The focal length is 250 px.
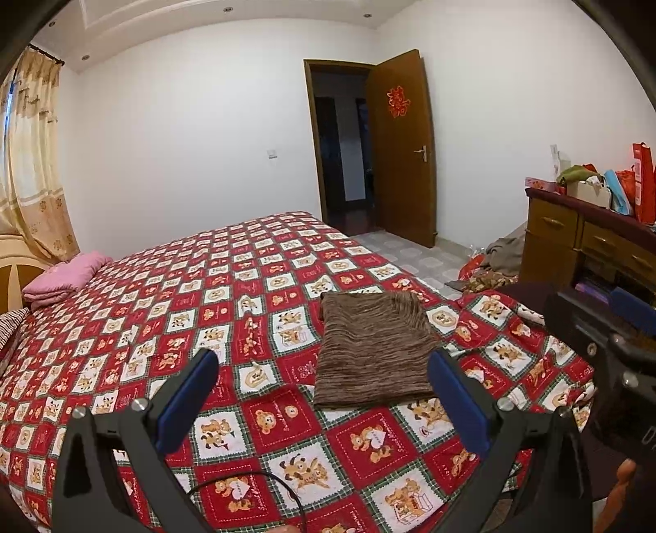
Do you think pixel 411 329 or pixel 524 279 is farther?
pixel 524 279

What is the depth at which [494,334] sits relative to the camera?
0.38 metres

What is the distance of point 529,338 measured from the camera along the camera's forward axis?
34.2 centimetres

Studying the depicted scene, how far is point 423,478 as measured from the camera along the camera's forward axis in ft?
0.71

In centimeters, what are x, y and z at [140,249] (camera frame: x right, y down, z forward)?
(-174.7, -27.2, 197.4)

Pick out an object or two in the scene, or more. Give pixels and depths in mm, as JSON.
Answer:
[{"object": "bear-print bedspread", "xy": [163, 311], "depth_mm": 610}]

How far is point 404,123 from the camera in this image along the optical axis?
7.096 feet

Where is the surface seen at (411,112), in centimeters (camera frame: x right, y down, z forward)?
(91.4, -164.9, 200.3)

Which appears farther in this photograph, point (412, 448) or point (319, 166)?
point (319, 166)

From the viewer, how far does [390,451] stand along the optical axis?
259 mm

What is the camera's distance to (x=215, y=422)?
0.31 metres

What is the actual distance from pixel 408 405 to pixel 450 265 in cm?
203.1

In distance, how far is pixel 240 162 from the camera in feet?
7.03

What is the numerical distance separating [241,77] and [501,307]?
8.897ft

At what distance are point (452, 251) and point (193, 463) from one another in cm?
255.7

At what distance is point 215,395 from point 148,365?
206 mm

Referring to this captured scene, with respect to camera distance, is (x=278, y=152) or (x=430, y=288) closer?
(x=430, y=288)

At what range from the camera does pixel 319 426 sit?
0.30 metres
